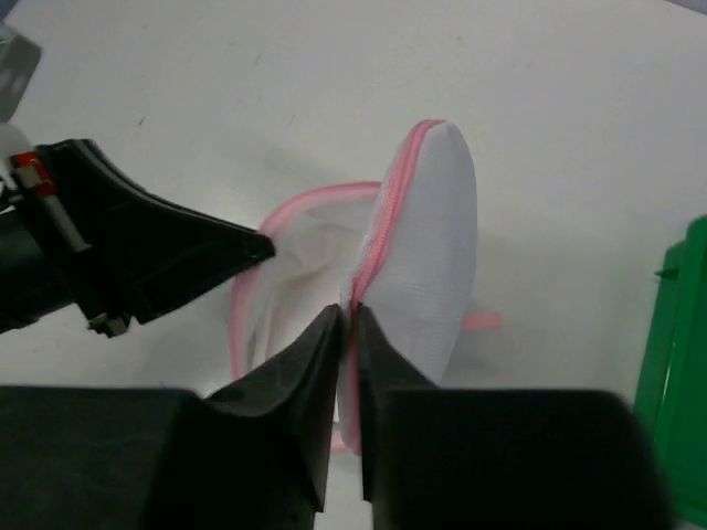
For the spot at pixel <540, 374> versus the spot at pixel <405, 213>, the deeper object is the spot at pixel <540, 374>.
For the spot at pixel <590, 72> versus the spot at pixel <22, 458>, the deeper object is the spot at pixel <590, 72>.
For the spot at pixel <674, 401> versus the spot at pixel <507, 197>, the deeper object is the spot at pixel <507, 197>.
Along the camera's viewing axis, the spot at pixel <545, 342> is 40.6 centimetres out.
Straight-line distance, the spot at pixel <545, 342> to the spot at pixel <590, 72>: 30.2 centimetres.
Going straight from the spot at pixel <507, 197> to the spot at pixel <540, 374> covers 17.6 centimetres.
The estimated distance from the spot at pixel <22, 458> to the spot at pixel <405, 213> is 13.6 centimetres.
